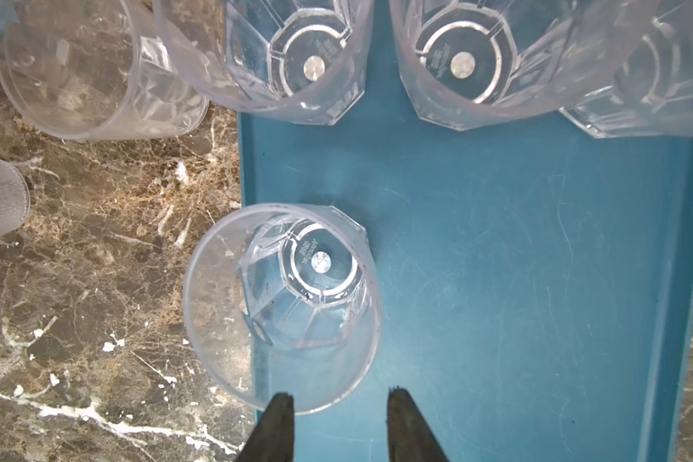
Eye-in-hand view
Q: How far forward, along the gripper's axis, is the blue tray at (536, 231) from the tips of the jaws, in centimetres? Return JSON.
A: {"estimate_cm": 11.3}
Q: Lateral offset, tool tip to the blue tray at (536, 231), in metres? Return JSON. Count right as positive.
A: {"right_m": 0.120}
